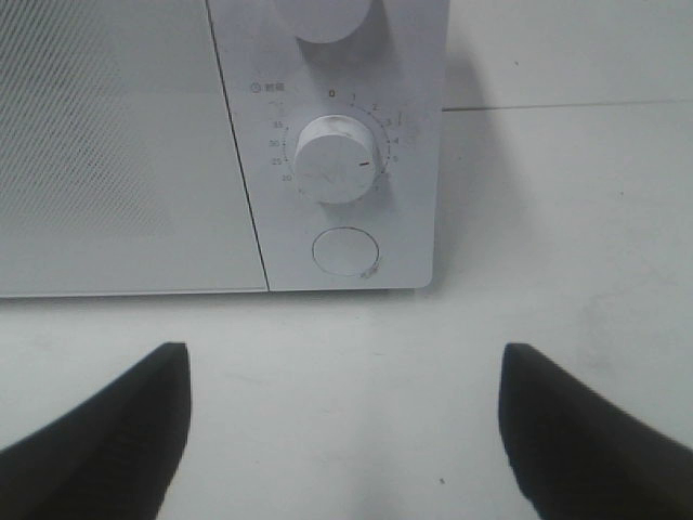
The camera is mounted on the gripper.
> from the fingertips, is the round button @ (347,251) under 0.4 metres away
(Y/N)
Y
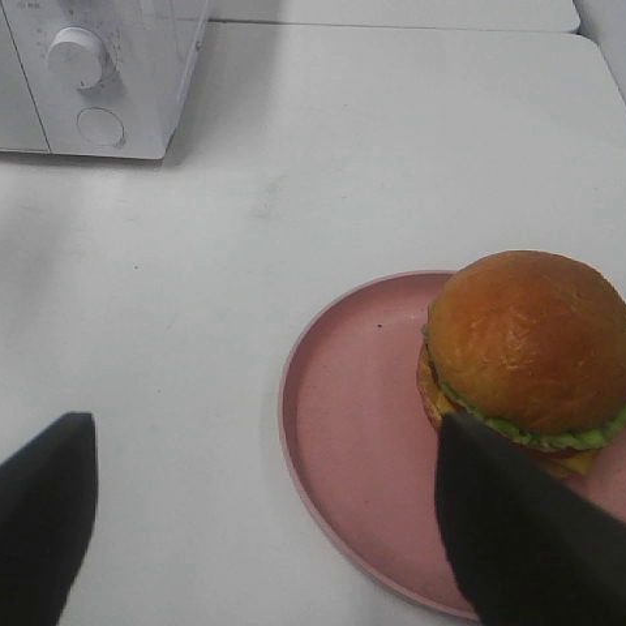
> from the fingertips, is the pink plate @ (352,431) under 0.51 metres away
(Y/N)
Y
